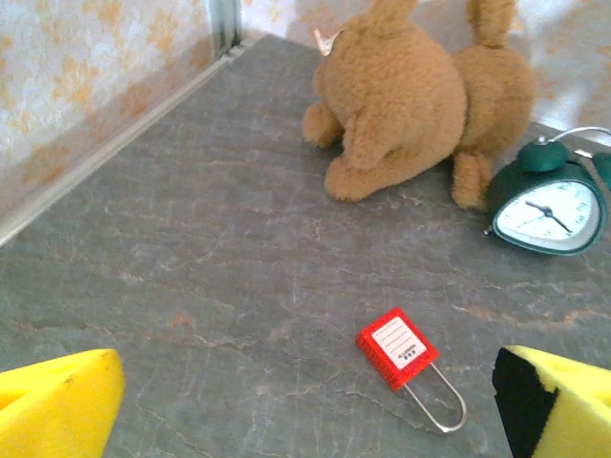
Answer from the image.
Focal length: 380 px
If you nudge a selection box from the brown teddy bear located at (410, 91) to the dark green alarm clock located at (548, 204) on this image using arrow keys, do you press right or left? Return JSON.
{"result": "right"}
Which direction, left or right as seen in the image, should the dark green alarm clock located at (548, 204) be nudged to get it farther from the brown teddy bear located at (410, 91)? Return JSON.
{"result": "right"}
